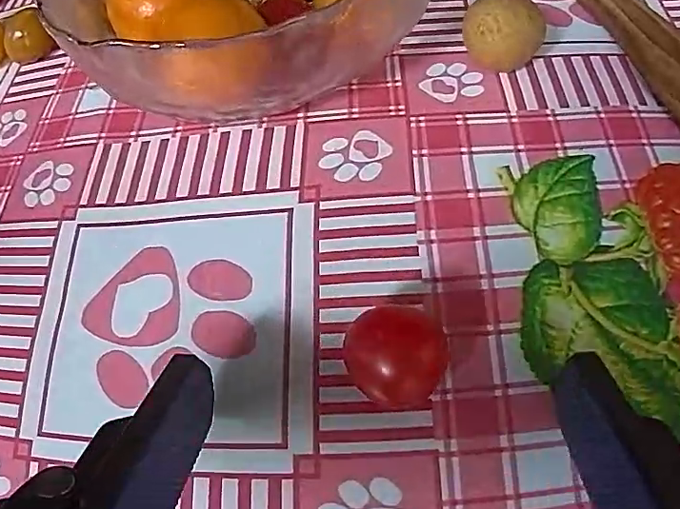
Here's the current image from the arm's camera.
The red tomato has a width of 2cm.
The red tomato sits 11cm from the camera.
